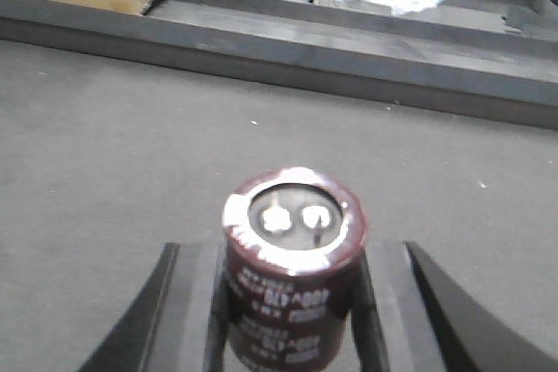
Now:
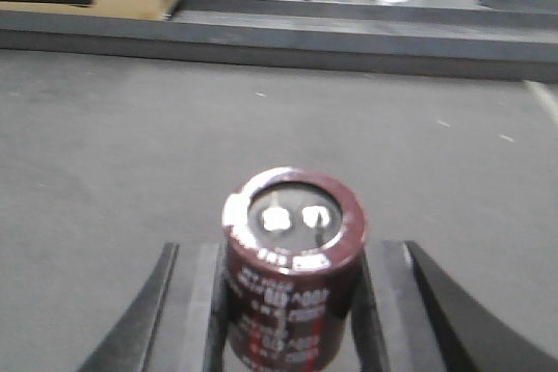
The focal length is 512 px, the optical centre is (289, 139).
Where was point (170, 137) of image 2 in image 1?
[133, 178]
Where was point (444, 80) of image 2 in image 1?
[477, 121]
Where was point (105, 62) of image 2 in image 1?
[63, 60]
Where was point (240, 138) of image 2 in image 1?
[225, 186]
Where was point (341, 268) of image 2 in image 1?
moved
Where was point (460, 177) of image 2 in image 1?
[511, 269]
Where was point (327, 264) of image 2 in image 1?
moved
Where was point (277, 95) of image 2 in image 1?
[276, 125]
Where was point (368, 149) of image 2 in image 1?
[390, 215]
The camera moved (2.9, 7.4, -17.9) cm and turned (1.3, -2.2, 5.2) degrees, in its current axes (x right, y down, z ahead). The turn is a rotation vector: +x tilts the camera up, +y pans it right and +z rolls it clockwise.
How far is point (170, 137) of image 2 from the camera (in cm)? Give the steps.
Match in image 1: (133, 178)
Lens distortion: small
Without the rotation = (133, 178) rotated by (-1.3, 2.2, -5.2) degrees = (159, 202)
Shift in y = 202 − 137 = 65 px
Pixels from centre = 202 − 139 = 63 px
Depth = (focal length × move down − pixels from centre × move ahead) / shift = (512 × 7.4 − 63 × (-17.9)) / 65 = (3788.8 − (-1127.7)) / 65 = 4916.5 / 65 = 75.6 cm
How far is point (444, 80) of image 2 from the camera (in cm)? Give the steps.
Match in image 1: (477, 121)
Lens distortion: small
Without the rotation = (477, 121) rotated by (-1.3, 2.2, -5.2) degrees = (498, 114)
Shift in x = 498 − 444 = 54 px
Pixels from centre = 498 − 289 = 209 px
Depth = (focal length × move right − pixels from centre × move ahead) / shift = (512 × 2.9 − 209 × (-17.9)) / 54 = (1484.8 − (-3741.1)) / 54 = 5225.9 / 54 = 96.8 cm
